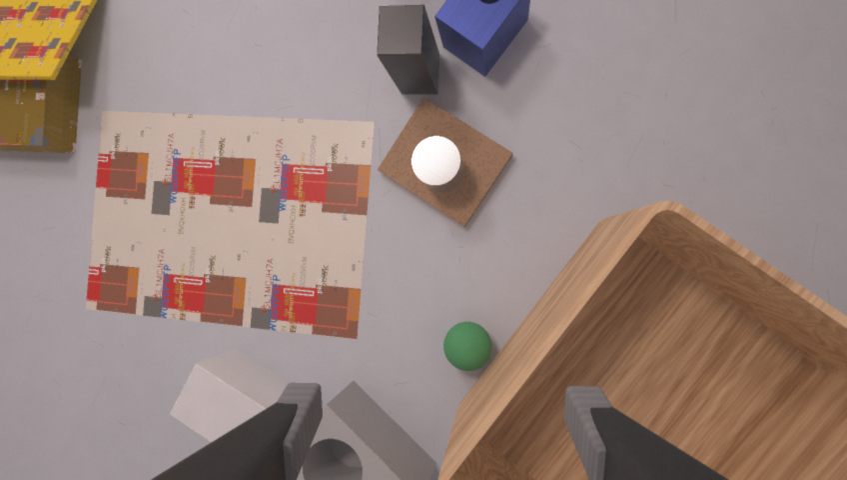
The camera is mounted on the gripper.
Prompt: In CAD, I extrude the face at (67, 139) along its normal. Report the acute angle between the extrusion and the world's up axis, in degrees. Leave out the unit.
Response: 90

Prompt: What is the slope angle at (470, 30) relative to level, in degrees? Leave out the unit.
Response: 0

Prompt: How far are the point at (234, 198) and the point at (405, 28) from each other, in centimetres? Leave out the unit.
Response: 25

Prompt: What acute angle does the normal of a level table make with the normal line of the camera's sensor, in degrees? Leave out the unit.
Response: 9

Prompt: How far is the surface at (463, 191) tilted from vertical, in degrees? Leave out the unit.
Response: 90

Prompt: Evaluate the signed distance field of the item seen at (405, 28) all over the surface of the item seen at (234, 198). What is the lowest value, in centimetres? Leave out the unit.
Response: 4

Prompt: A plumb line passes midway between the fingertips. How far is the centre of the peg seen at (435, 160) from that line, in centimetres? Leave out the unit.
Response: 12

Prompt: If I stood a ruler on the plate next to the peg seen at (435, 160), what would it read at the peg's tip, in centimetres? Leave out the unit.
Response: 5

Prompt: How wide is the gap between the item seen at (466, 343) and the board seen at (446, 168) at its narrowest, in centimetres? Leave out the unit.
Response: 8

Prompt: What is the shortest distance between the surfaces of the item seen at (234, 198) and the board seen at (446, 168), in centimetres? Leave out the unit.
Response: 1

